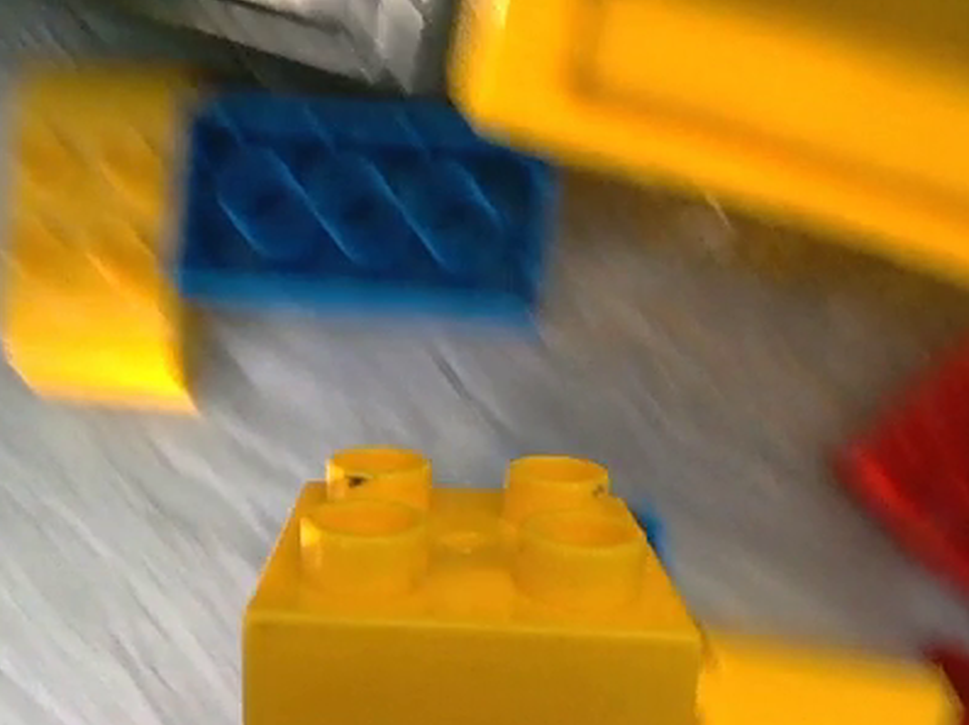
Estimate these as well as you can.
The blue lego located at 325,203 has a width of 3.7 centimetres.
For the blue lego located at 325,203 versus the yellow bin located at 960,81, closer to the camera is the yellow bin.
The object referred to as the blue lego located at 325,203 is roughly 6.3 centimetres long.
